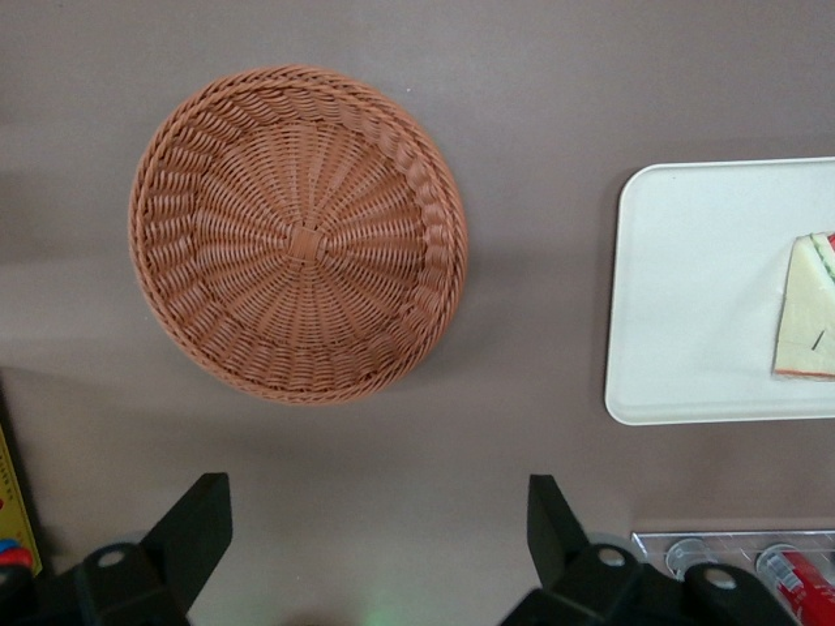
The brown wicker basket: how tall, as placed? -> ~5.9 cm
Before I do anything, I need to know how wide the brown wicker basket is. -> ~28.8 cm
